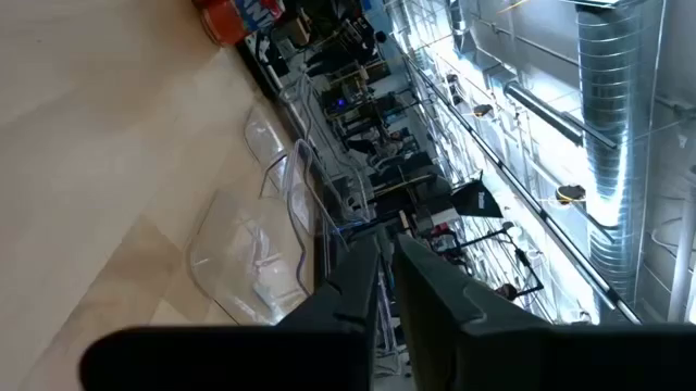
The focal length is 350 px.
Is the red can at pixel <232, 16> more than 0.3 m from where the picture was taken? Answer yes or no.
yes
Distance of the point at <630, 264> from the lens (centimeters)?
Depth: 305.7 cm.
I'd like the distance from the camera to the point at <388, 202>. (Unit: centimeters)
333.1 cm or so.
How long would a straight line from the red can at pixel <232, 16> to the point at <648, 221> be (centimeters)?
Estimated: 360.7 cm.
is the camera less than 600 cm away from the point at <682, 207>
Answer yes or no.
yes
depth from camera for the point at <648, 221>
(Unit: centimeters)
It's about 290.1 cm away.
